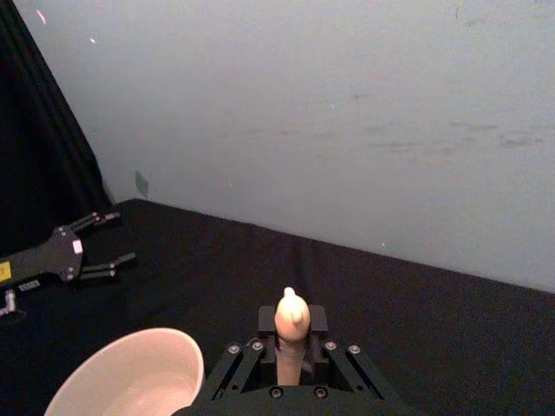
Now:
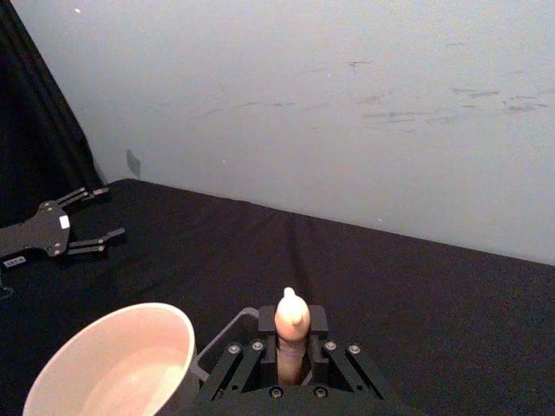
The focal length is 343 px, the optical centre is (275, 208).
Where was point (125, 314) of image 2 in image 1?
[136, 338]
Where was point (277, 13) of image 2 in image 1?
[283, 48]
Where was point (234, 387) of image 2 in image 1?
on the gripper
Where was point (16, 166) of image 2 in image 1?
[27, 187]
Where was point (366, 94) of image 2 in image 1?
[369, 125]
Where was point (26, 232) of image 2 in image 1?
[42, 258]
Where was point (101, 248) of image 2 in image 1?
[113, 272]
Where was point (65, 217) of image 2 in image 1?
[78, 241]
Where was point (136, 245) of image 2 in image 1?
[145, 267]
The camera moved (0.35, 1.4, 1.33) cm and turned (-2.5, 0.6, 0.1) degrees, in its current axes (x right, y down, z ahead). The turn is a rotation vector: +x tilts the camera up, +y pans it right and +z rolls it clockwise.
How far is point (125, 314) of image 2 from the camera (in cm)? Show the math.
Same point in image 1: (136, 338)
Lens distortion: small
Without the rotation = (136, 338) rotated by (2.5, -0.6, -0.1) degrees = (134, 322)
Parallax in x = 134 - 125 = 9 px, too small to triangulate
Depth by eye: about 32.0 cm
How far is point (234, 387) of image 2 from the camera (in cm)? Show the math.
Same point in image 1: it moves with the camera, so can't triangulate
Depth by eye: about 11.4 cm
